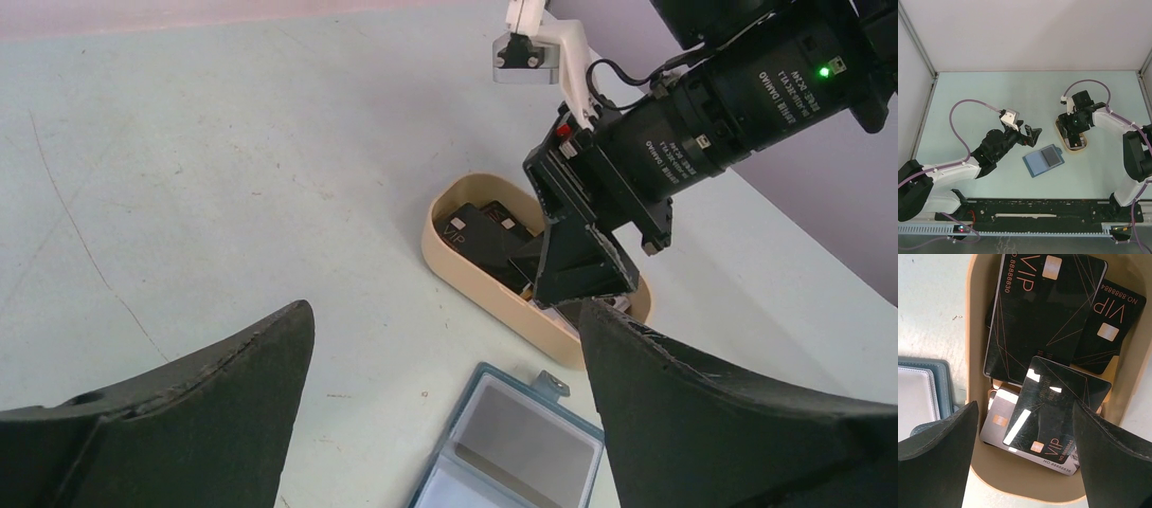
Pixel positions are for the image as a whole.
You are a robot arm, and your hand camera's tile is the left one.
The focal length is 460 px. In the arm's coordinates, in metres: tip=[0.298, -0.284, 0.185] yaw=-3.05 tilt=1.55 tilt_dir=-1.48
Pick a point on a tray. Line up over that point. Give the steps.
Tray: at (444, 253)
Where the gripper would land: (376, 452)
Offset right in the image ≈ 0.032 m
Offset up in the image ≈ 0.134 m
Image right, in the arm's axes = (cos(yaw), sin(yaw)) = (cos(-3.05), sin(-3.05)) = (-0.996, -0.091)
Image up, in the arm's axes = (-sin(yaw), cos(yaw)) = (0.091, -0.996)
Move = offset right × image right + offset up × image up = 0.032 × (-0.996, -0.091) + 0.134 × (0.091, -0.996) = (-0.020, -0.136) m
Goal = tip + move = (0.298, -0.284) + (-0.020, -0.136) = (0.278, -0.420) m
Distance to move = √((-0.020)² + (-0.136)²) = 0.137 m
Lined up before the move (within 0.02 m)? 0.137 ≥ 0.02, so no
